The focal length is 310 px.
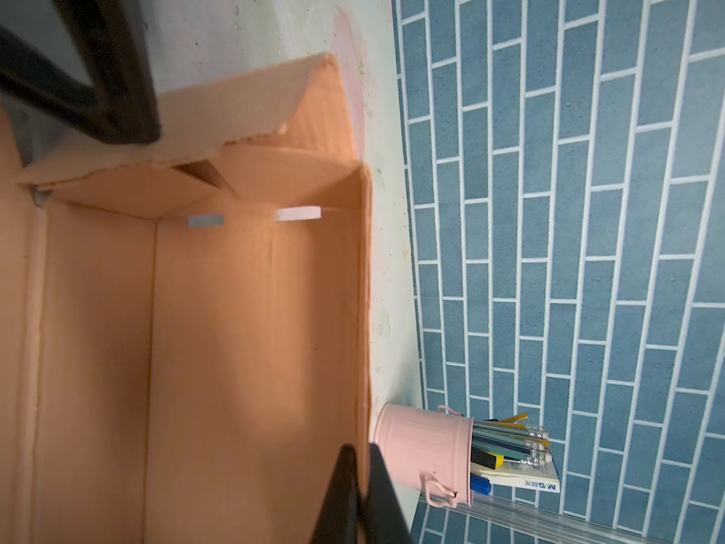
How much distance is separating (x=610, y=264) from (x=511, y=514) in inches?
19.80

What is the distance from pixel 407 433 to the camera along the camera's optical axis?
380 mm

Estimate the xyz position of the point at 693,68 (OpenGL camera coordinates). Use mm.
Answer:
(388, 224, -379)

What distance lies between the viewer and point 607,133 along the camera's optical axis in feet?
1.38

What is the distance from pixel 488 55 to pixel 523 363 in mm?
459

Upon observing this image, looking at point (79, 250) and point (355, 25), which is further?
point (355, 25)

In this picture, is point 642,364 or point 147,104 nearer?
point 147,104

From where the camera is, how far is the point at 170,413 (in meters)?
0.13

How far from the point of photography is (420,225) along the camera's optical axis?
0.55 metres

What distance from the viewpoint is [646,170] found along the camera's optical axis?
1.365ft

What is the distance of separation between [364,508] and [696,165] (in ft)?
1.83

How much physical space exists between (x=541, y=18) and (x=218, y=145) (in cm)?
51.2

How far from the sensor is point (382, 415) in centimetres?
40.6

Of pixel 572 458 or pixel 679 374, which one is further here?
pixel 572 458

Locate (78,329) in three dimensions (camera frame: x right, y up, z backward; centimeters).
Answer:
(-10.3, -2.0, -10.8)

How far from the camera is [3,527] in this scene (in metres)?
0.09

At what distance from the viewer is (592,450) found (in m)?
0.54

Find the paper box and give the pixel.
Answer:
[215, 330]
